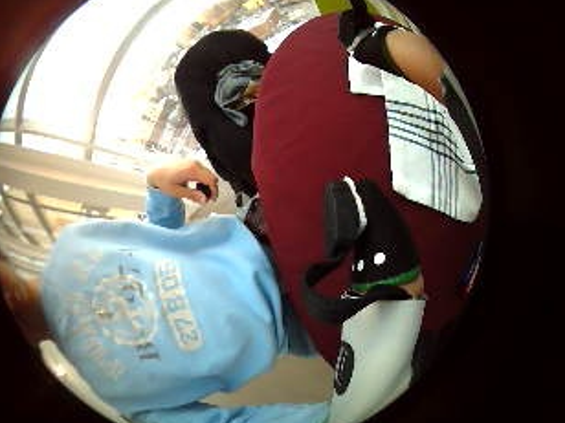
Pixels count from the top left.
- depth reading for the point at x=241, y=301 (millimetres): 183
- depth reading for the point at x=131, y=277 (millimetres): 118
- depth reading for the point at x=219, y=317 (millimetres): 153
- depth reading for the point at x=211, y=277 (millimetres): 192
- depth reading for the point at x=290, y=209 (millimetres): 172
